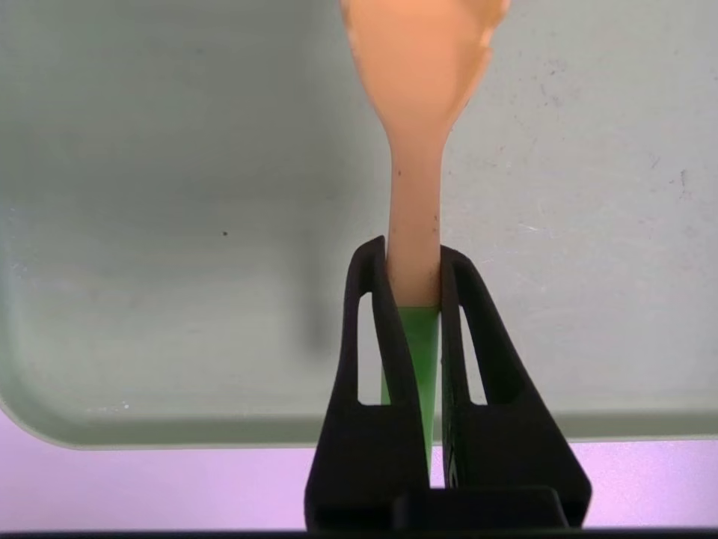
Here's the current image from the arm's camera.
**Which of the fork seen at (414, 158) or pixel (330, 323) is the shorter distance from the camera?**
the fork seen at (414, 158)

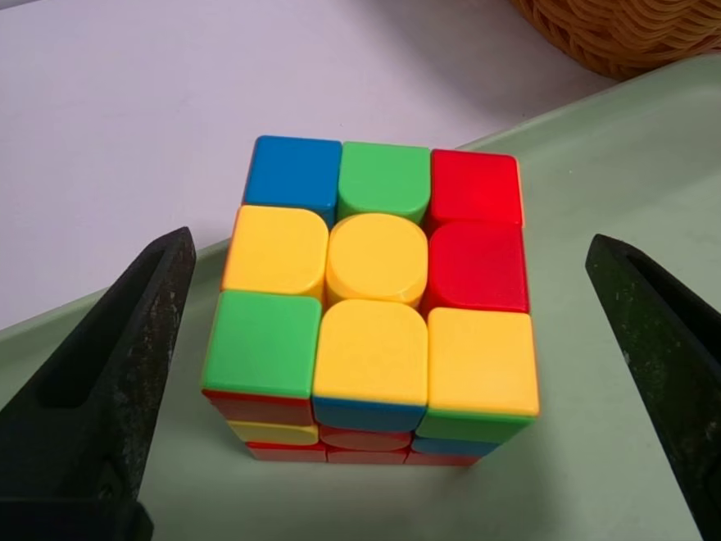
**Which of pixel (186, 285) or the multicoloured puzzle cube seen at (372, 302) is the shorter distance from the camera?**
the multicoloured puzzle cube seen at (372, 302)

